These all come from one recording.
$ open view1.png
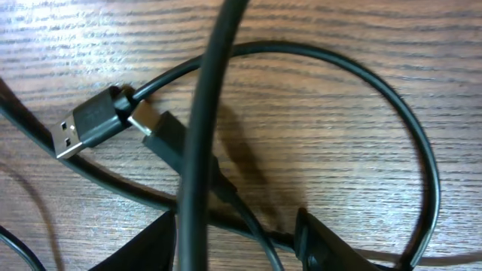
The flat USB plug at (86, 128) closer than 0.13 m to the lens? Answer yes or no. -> yes
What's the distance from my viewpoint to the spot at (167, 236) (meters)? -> Close to 0.082 m.
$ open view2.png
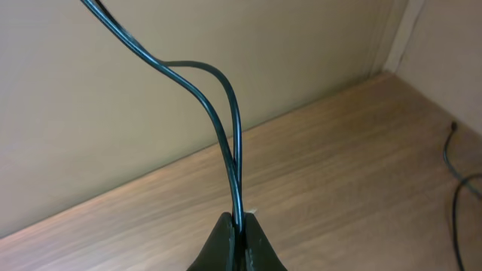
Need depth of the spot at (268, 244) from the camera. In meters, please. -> Approximately 0.067 m.
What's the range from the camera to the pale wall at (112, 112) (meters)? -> The camera is 0.403 m from the pale wall at (112, 112).
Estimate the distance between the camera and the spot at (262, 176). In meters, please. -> About 0.460 m from the camera.
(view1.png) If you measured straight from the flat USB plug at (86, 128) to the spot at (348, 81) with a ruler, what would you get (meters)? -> It's about 0.088 m.
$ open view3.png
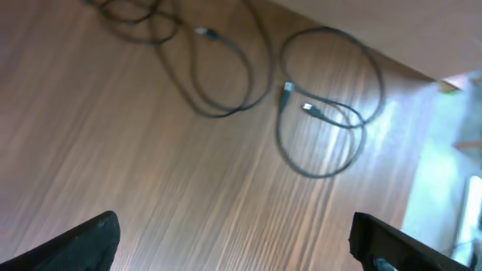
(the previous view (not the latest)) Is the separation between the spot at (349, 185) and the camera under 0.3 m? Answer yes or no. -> no
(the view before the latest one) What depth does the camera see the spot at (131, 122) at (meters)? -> Its depth is about 0.429 m.
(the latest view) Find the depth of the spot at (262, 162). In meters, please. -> 0.390 m or so.
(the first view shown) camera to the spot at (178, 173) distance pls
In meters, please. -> Roughly 0.087 m from the viewpoint.
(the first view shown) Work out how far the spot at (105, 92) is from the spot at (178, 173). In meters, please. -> Roughly 0.036 m in a straight line.
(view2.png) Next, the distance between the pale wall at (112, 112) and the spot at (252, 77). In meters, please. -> I'd say 0.251 m.
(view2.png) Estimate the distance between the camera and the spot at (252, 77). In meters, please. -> I'd say 0.457 m.
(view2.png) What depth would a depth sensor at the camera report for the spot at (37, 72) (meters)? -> The spot at (37, 72) sits about 0.314 m away.
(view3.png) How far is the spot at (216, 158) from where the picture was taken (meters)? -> 0.379 m.
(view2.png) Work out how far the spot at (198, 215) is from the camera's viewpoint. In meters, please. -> 0.436 m.
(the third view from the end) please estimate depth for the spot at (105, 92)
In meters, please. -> 0.081 m from the camera.
